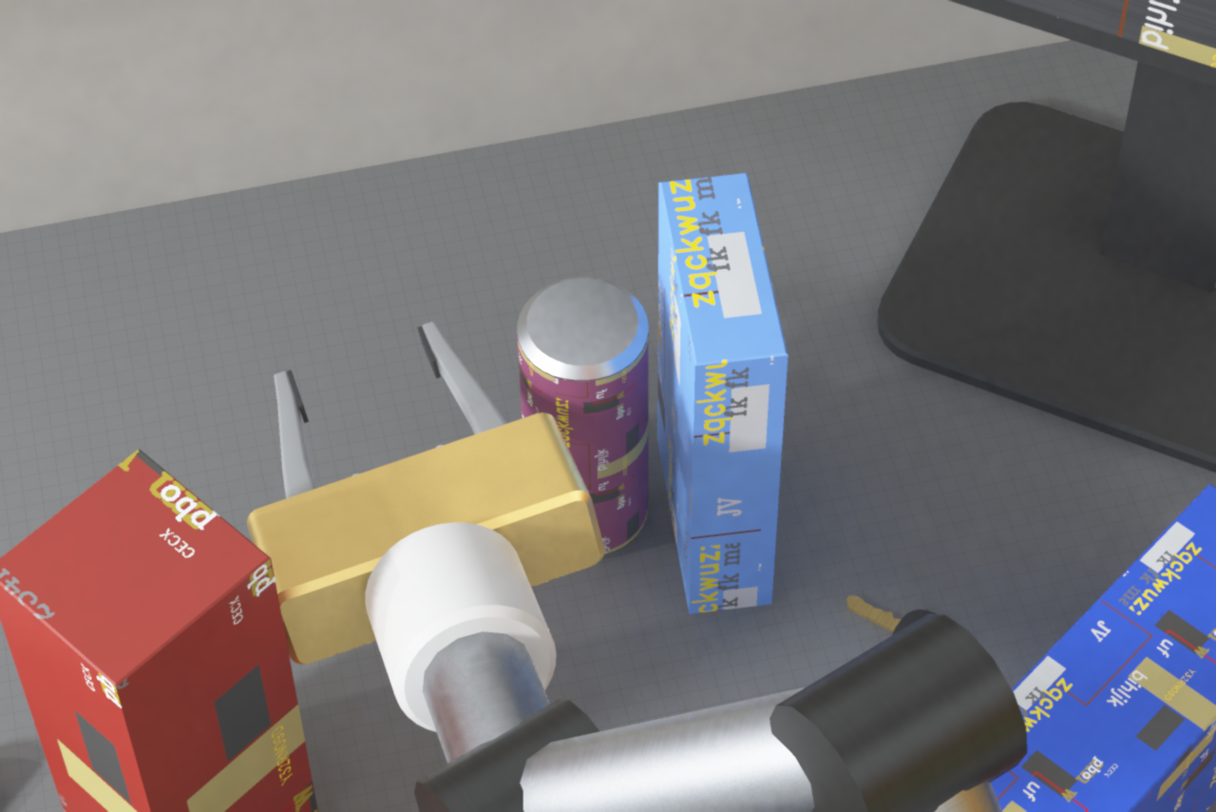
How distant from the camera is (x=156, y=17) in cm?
138.9

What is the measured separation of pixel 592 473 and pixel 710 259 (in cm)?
12.1

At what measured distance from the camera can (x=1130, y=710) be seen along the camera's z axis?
108.0 centimetres

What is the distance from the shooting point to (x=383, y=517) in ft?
3.52

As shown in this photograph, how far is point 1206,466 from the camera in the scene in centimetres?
126.6

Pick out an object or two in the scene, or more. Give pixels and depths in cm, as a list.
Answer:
- box (719, 391): 110.2 cm

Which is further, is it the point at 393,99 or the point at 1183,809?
the point at 393,99

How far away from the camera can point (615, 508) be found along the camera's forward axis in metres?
1.22

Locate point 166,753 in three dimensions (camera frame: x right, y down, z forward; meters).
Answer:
(-0.158, 0.125, 1.028)

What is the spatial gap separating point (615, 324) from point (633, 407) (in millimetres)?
39

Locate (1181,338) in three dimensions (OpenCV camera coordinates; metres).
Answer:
(0.260, -0.031, 1.302)

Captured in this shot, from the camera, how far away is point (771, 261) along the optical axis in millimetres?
1344

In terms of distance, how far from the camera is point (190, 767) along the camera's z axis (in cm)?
104.8

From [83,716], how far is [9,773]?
0.17m

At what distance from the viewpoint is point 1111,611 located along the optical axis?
1.11m

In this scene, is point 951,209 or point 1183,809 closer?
point 1183,809

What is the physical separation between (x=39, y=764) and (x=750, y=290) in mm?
357

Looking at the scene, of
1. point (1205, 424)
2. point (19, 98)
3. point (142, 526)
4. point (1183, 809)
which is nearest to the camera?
point (142, 526)
